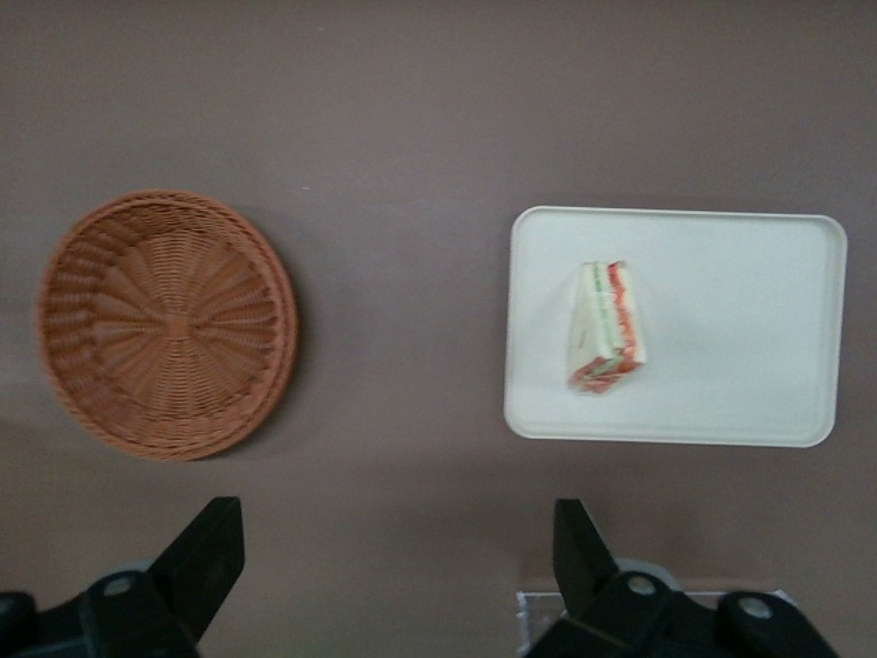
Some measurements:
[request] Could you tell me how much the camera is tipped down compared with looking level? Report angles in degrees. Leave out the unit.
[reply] 88
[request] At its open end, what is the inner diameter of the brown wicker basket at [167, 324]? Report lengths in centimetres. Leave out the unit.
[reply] 27
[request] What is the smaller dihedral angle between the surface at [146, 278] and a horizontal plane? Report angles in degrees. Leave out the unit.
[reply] 3
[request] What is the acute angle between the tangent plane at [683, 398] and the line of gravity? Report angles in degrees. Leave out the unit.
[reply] 90
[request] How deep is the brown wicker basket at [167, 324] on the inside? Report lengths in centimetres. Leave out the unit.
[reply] 4
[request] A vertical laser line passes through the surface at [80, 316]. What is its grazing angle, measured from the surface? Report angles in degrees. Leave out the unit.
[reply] 40
